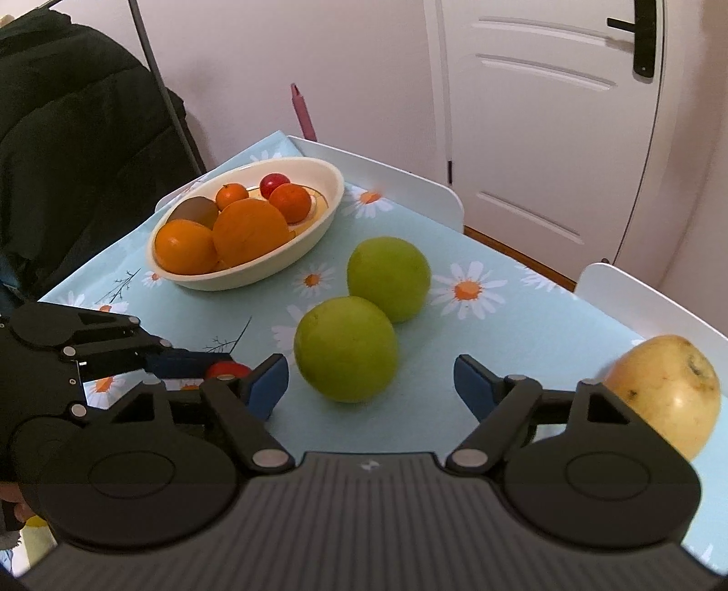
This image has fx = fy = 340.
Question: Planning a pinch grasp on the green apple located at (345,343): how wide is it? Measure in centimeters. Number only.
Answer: 5.3

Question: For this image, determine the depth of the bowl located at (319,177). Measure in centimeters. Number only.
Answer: 33.7

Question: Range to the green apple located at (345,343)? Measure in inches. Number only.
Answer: 6.2

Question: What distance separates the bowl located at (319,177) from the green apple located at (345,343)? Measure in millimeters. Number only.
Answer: 228

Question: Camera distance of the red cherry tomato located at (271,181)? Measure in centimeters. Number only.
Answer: 33.2

